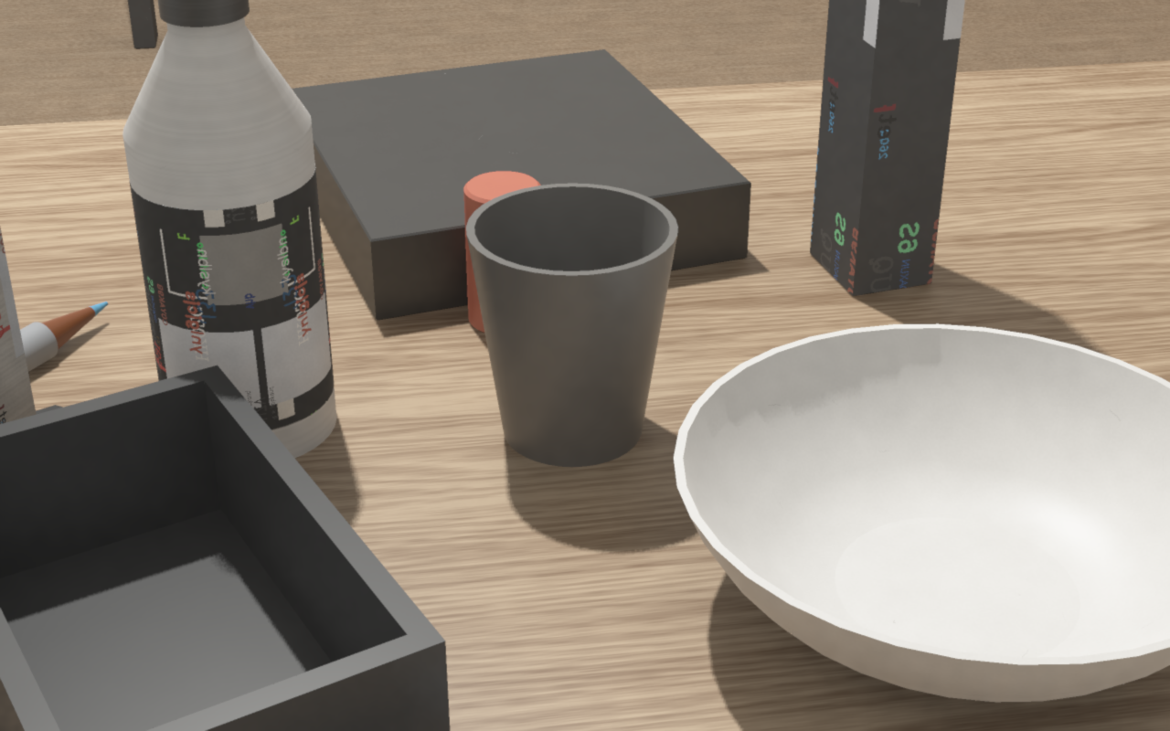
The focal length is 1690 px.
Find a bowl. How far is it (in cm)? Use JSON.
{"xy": [944, 506], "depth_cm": 60.1}
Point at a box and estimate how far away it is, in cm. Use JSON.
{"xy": [497, 122], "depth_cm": 81.9}
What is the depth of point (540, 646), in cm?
54.2
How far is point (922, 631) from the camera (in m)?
0.542
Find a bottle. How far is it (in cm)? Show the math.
Position in the image: (232, 220)
Endpoints: (137, 237), (319, 220)
Size in the image = √((319 − 137)² + (237 − 220)²) = 183 px
Actual size ≈ 6.4 cm
Distance from the camera = focal length × actual size / size in the image = 1690 × 6.4 / 183 = 59.1 cm
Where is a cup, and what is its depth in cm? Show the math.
Position in the image: (572, 322)
Endpoints: (530, 458), (580, 184)
Size in the image = √((580 − 530)² + (458 − 184)²) = 279 px
Actual size ≈ 10.6 cm
Distance from the camera = focal length × actual size / size in the image = 1690 × 10.6 / 279 = 64.2 cm
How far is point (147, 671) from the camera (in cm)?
52.7
